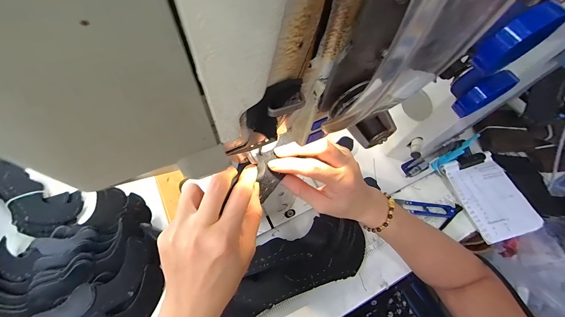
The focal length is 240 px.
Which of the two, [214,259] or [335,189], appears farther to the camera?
[335,189]

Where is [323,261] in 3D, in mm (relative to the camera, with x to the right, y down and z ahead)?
(59, 148, 351)

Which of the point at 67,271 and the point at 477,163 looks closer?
the point at 67,271

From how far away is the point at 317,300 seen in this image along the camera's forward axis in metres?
0.359

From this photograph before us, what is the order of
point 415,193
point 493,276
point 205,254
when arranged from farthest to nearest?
point 415,193 → point 493,276 → point 205,254

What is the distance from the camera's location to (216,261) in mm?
183

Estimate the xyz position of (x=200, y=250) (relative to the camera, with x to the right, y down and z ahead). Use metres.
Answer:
(-0.060, 0.067, 0.180)

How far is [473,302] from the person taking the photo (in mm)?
328

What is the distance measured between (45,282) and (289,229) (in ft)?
1.130

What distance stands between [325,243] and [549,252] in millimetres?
781

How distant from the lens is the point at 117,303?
33.4 cm

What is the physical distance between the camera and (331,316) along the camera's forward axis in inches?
13.79

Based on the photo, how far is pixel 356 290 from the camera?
368 mm

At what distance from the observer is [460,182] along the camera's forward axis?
45.4 centimetres

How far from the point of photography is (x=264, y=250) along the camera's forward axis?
360mm

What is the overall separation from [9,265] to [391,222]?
21.34 inches

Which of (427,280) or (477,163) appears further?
(477,163)

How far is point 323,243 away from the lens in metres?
0.364

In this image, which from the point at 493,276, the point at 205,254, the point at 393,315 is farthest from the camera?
the point at 393,315

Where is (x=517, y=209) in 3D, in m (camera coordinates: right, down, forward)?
(0.414, 0.091, 0.432)

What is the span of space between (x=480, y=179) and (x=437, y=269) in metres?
0.227

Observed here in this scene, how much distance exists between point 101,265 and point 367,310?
0.485 metres

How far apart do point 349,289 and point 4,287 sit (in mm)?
496
